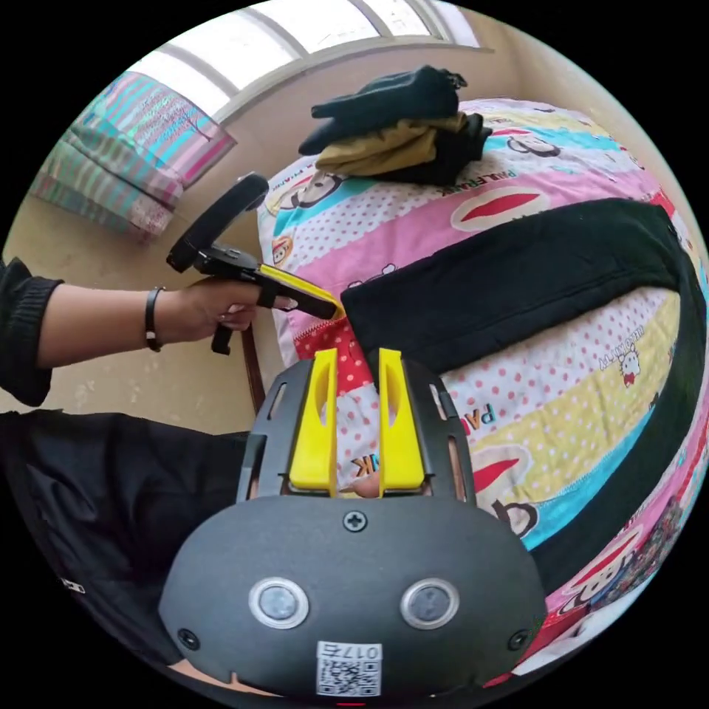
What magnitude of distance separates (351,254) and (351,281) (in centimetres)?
6.0

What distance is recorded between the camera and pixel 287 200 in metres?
0.432

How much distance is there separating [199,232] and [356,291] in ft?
0.744

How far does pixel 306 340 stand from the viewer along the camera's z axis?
0.352 meters

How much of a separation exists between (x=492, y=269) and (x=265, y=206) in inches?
24.25

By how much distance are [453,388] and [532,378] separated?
113mm

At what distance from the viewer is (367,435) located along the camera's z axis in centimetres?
27.4

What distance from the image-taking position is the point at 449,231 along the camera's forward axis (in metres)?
0.293

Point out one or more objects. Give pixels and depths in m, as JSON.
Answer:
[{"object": "wide pant leg", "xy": [517, 281], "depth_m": 0.228}]

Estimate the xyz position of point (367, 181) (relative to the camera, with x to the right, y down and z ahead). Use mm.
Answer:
(35, -423, 374)

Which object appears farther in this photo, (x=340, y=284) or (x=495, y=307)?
(x=340, y=284)

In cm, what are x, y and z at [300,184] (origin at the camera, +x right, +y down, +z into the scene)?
(-14.9, -50.7, 45.0)

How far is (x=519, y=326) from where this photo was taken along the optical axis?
222 millimetres

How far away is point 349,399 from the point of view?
0.967 ft

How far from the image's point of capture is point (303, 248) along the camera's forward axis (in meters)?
0.384

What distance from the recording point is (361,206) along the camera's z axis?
0.363 meters

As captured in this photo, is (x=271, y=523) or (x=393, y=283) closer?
(x=271, y=523)

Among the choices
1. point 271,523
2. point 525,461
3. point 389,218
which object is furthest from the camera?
point 389,218
